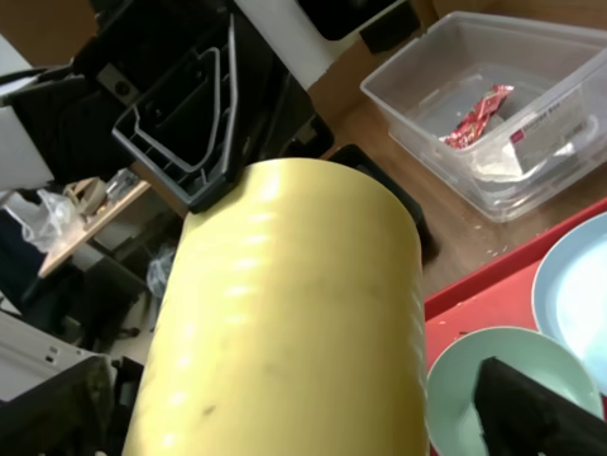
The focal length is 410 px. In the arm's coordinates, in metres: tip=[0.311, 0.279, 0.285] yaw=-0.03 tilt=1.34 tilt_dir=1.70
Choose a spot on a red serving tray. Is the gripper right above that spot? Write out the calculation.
Red serving tray: pixel (483, 302)
Where the gripper would land: (292, 378)
Offset right in the image ≈ 0.028 m
Offset up in the image ≈ 0.208 m
Image right, in the arm's axes = (cos(yaw), sin(yaw)) = (cos(-0.03), sin(-0.03)) = (1.000, -0.030)
Image up, in the arm's axes = (-sin(yaw), cos(yaw)) = (0.030, 1.000)
Move = offset right · image right + offset up · image up = 0.028 · (1.000, -0.030) + 0.208 · (0.030, 1.000) = (0.034, 0.207) m
Target = tip + move = (0.311, 0.279) + (0.034, 0.207) = (0.345, 0.486) m
Distance to move = √(0.034² + 0.207²) = 0.210 m
Lined up (within 0.02 m)? 0.210 ≥ 0.02, so no
